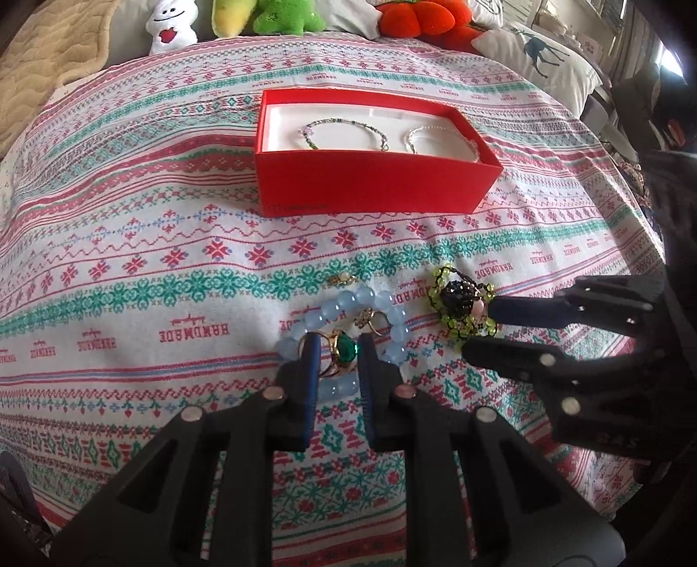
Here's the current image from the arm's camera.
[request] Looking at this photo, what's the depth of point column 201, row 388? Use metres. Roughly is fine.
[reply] Approx. 0.12 m.
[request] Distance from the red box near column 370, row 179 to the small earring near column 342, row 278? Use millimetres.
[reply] Approx. 66 mm.
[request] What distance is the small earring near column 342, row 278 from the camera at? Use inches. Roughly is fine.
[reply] Approx. 6 in.
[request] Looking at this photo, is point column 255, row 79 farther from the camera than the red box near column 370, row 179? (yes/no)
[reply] Yes.
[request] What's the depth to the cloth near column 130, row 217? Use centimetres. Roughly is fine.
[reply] Approx. 15 cm.
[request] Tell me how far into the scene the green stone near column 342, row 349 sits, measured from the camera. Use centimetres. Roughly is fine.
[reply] Approx. 13 cm.
